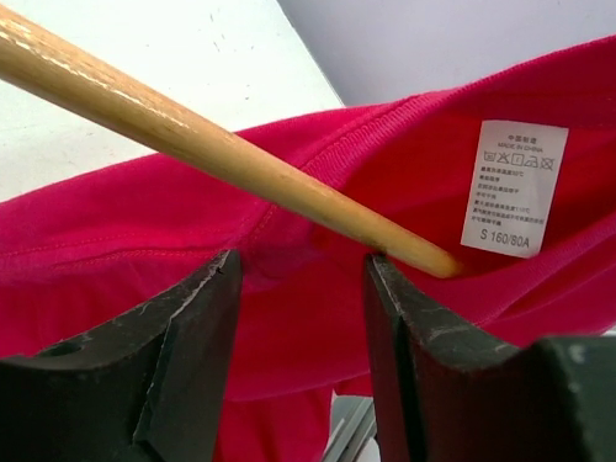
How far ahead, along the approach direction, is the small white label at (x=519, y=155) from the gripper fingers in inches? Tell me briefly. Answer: Still 1.3in.
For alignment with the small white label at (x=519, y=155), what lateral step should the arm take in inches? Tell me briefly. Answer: About 2.8in right.
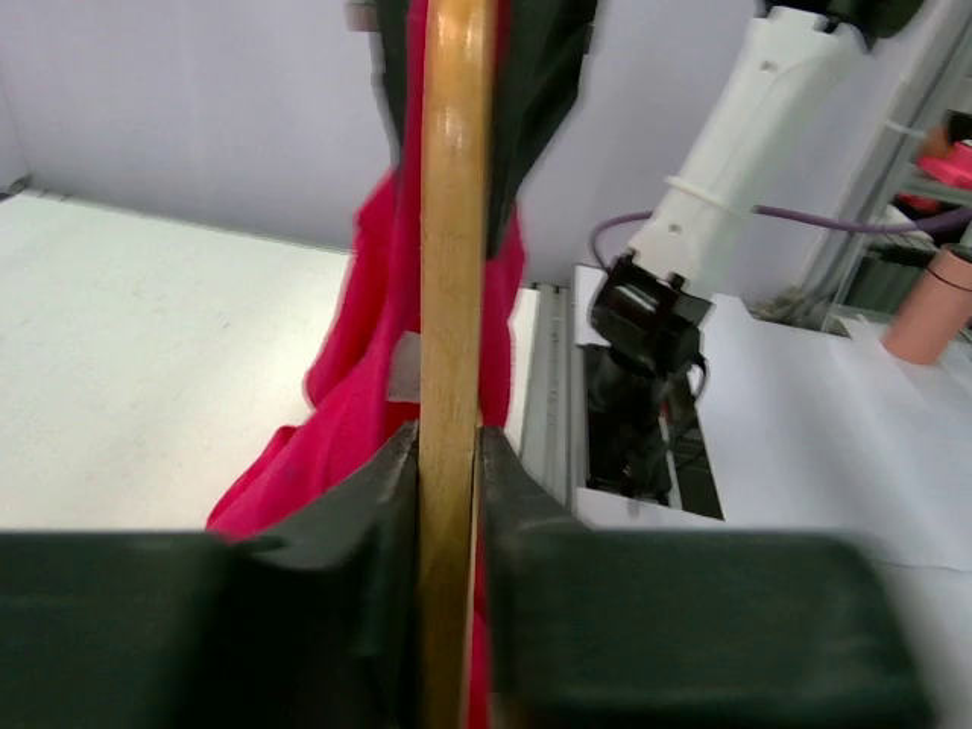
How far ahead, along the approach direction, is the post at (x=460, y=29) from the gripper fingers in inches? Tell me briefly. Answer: Still 1.3in.
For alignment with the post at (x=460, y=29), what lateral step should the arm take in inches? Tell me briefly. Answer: About 0.1in right.
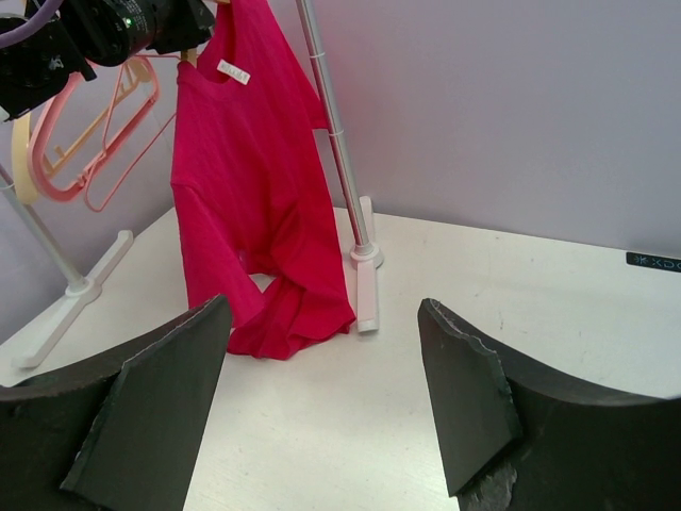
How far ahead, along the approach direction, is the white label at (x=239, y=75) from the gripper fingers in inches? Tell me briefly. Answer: Still 15.7in.
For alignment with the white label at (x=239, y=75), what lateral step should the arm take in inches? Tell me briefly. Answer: About 4.6in left.
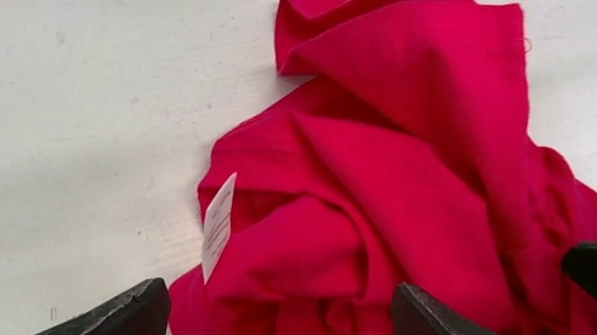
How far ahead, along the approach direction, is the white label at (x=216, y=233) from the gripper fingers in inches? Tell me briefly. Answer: Still 1.6in.
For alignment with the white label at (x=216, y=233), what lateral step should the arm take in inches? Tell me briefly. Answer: About 1.0in left.
